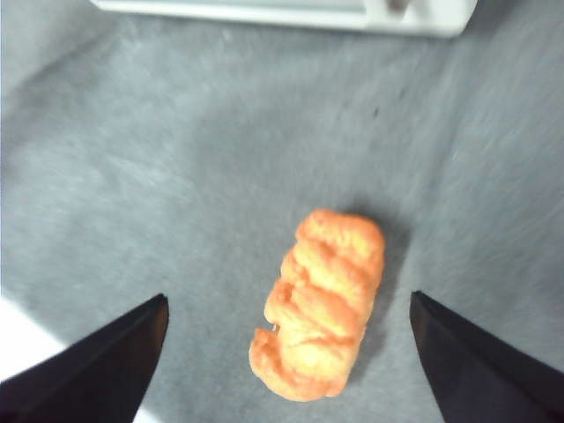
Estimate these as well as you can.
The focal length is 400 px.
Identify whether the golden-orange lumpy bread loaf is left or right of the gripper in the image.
right

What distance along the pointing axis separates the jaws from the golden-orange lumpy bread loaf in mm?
around 78 mm

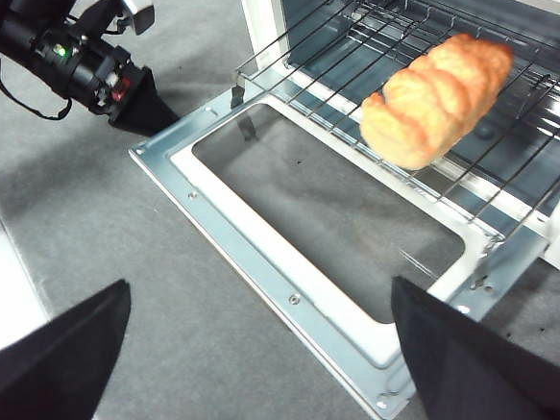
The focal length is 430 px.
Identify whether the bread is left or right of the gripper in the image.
right

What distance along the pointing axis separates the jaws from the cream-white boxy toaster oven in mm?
around 290 mm

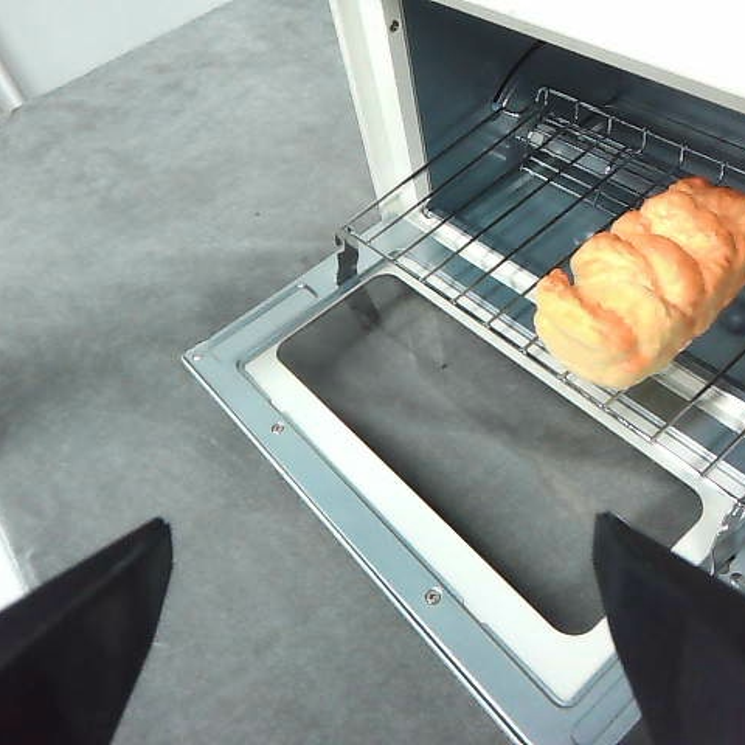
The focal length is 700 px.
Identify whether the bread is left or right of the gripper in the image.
right

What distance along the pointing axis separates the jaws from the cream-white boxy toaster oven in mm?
around 290 mm

